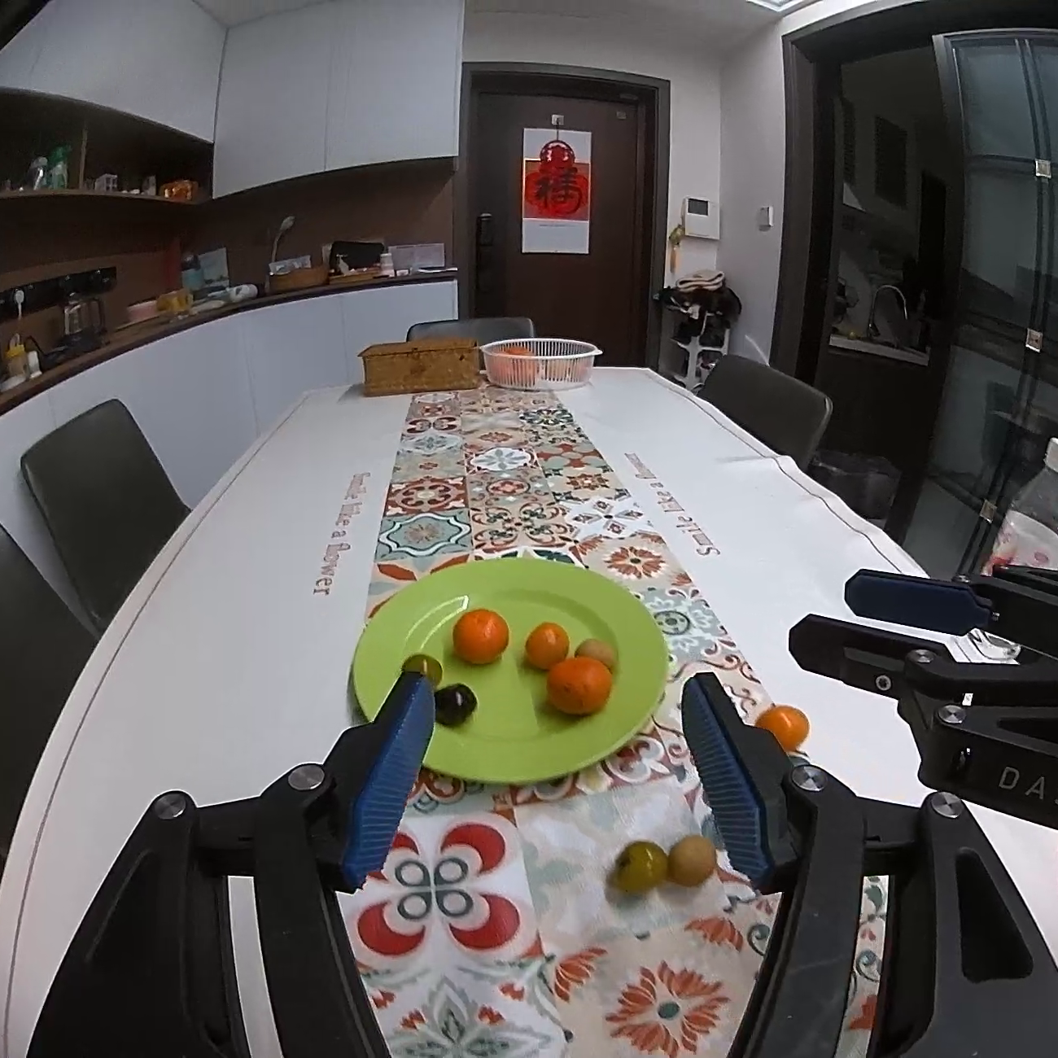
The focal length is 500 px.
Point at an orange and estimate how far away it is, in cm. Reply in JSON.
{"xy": [479, 633], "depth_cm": 33.3}
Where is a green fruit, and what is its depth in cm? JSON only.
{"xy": [642, 865], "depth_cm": 20.6}
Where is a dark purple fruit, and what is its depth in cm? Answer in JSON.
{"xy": [456, 699], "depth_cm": 29.3}
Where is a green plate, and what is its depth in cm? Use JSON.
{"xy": [515, 740], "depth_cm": 28.9}
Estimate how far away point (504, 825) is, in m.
0.25
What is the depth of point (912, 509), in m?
1.29
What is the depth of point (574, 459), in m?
0.68
